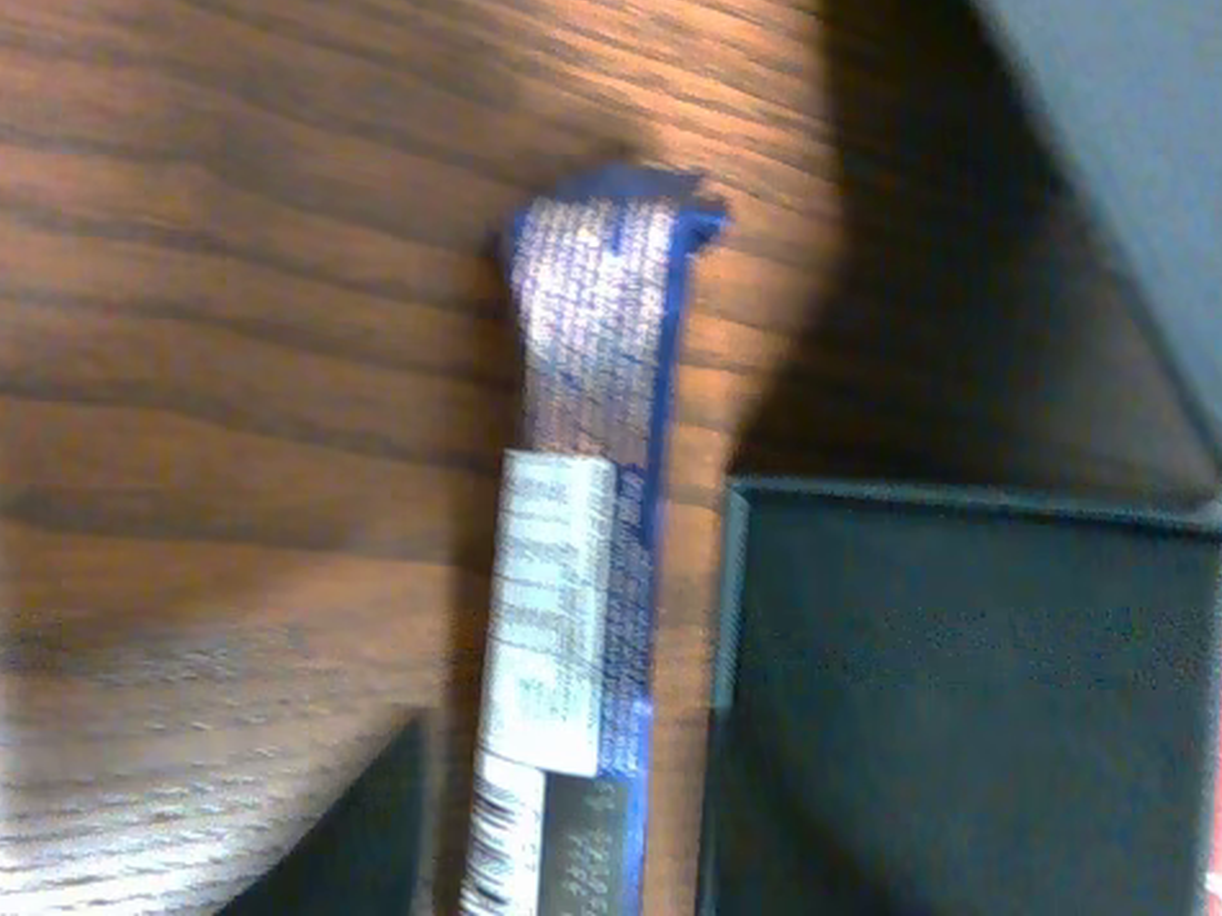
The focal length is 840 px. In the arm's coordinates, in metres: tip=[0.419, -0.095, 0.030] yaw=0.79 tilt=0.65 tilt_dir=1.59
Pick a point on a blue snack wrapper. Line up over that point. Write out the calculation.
Blue snack wrapper: pixel (603, 238)
Going straight down, the gripper lands at: (497, 710)
Error right in the image ≈ 0.014 m
Error up in the image ≈ 0.064 m
Image right, in the arm's axes = (cos(yaw), sin(yaw)) = (cos(0.79), sin(0.79)) = (0.704, 0.710)
Image up, in the arm's axes = (-sin(yaw), cos(yaw)) = (-0.710, 0.704)
Move = error right × image right + error up × image up = 0.014 × (0.704, 0.710) + 0.064 × (-0.710, 0.704) = (-0.036, 0.055) m
New position = tip + move = (0.419, -0.095) + (-0.036, 0.055) = (0.383, -0.040) m
Distance to move = √((-0.036)² + 0.055²) = 0.066 m
Lined up to begin with (within 0.02 m)? 0.066 ≥ 0.02, so no
